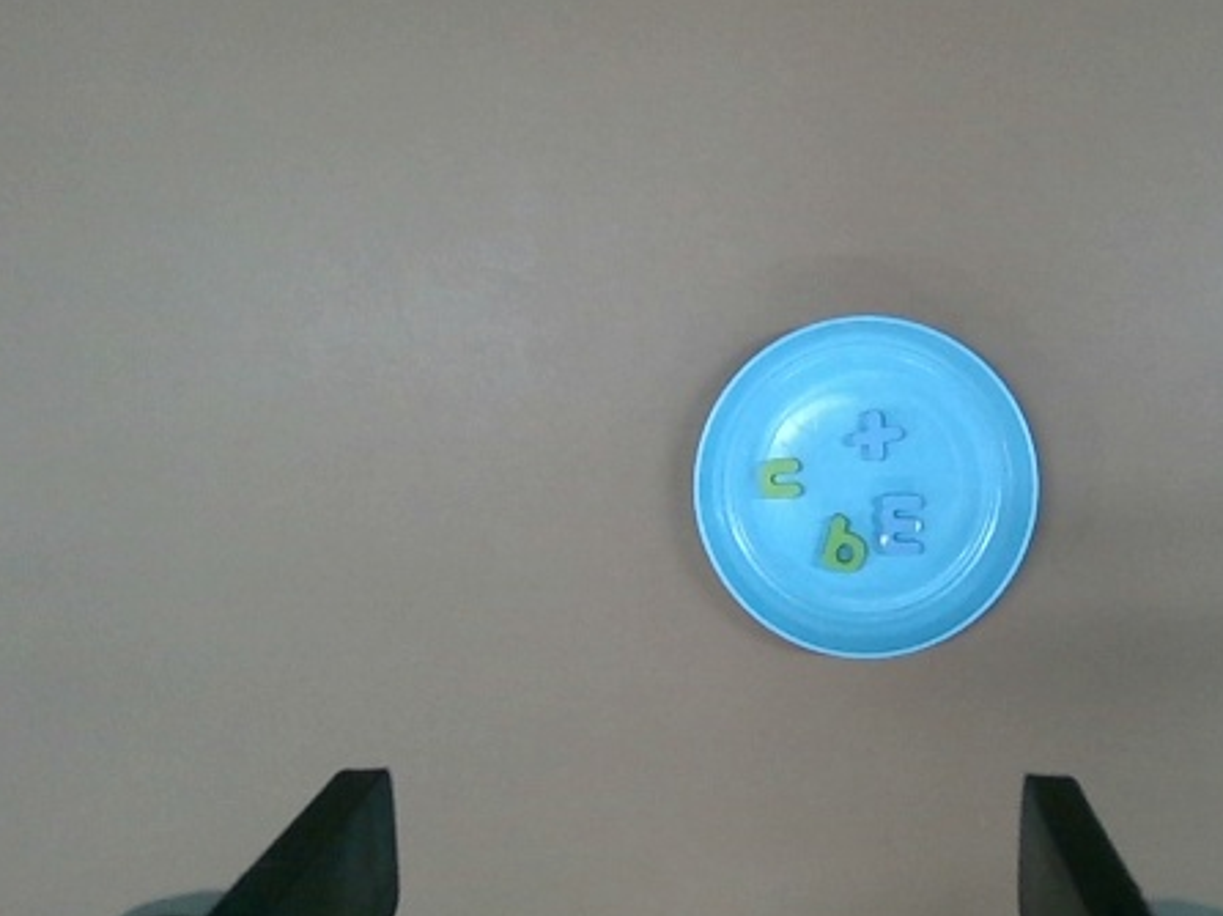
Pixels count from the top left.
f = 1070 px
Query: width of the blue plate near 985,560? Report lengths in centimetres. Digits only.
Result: 19.9
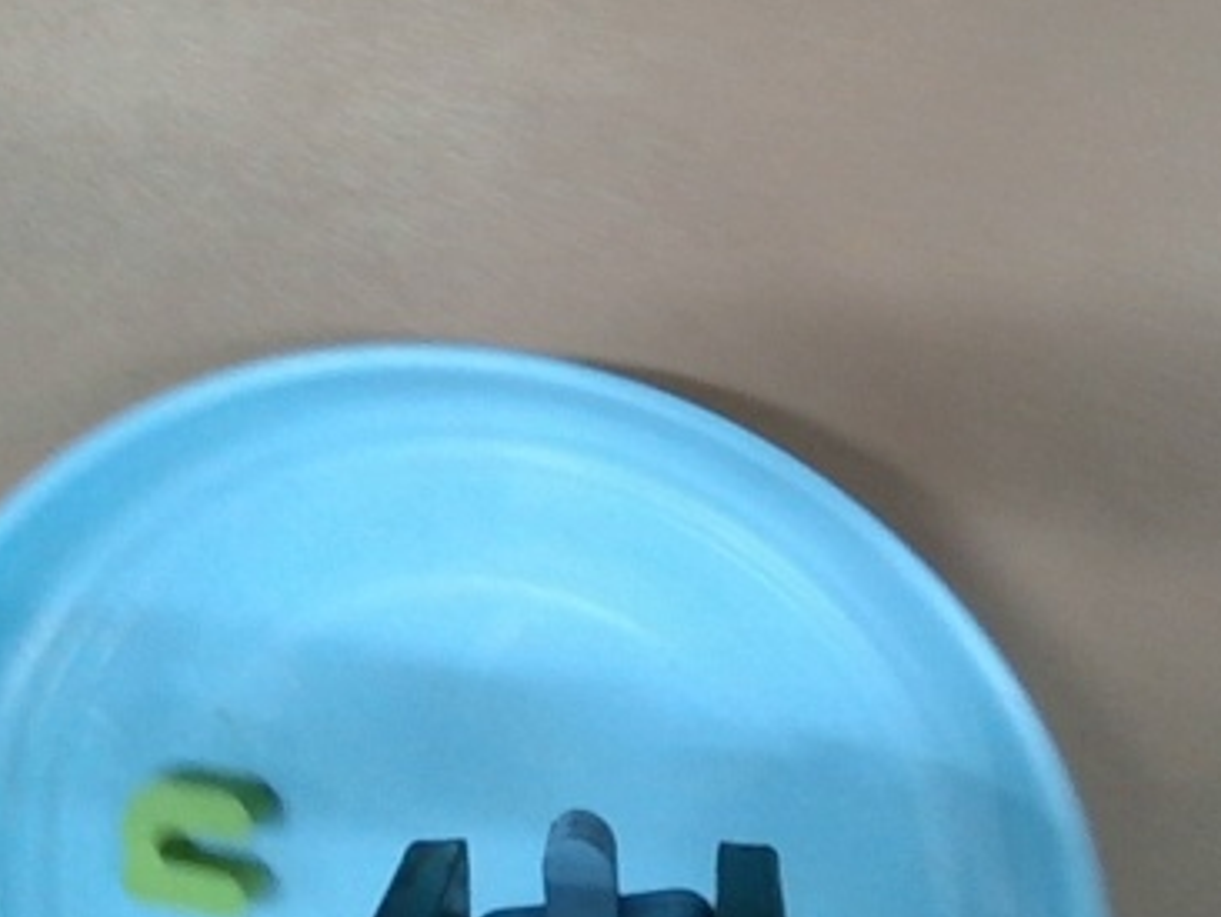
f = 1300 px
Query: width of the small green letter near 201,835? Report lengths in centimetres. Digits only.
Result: 2.1
